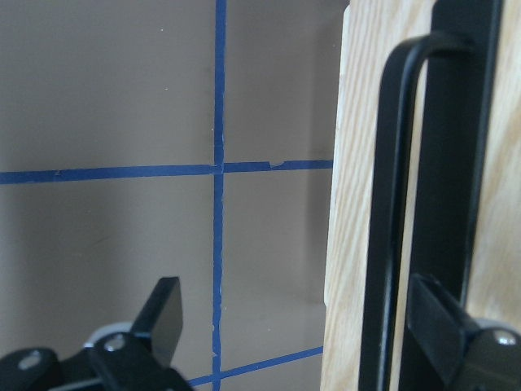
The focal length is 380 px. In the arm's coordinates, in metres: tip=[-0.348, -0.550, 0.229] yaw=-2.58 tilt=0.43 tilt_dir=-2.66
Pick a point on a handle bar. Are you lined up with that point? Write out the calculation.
Handle bar: pixel (387, 204)
Going straight down, the gripper lands at: (185, 185)
Offset right in the image ≈ 0.019 m
Offset up in the image ≈ 0.041 m, ignoring height (the point only appears below the landing spot because of the viewpoint)
Image right, in the arm's axes = (cos(yaw), sin(yaw)) = (cos(-2.58), sin(-2.58)) = (-0.846, -0.533)
Image up, in the arm's axes = (-sin(yaw), cos(yaw)) = (0.533, -0.846)
Move = offset right · image right + offset up · image up = 0.019 · (-0.846, -0.533) + 0.041 · (0.533, -0.846) = (0.006, -0.045) m
Target = tip + move = (-0.348, -0.550) + (0.006, -0.045) = (-0.342, -0.595) m
Length of the move = √(0.006² + (-0.045)²) = 0.045 m
Lined up (within 0.02 m)? 0.045 ≥ 0.02, so no
